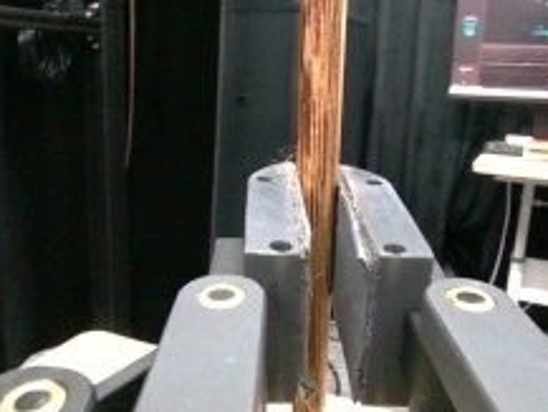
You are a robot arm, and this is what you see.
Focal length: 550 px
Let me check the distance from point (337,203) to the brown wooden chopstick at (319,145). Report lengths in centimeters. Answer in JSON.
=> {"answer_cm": 1.1}
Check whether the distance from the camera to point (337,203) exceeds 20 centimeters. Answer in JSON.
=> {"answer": false}
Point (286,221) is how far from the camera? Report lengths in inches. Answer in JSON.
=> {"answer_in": 3.4}
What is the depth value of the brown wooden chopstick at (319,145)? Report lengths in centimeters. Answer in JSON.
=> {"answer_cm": 9.4}
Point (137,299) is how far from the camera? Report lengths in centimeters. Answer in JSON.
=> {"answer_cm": 163.5}
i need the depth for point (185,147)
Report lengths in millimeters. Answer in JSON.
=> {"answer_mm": 1458}
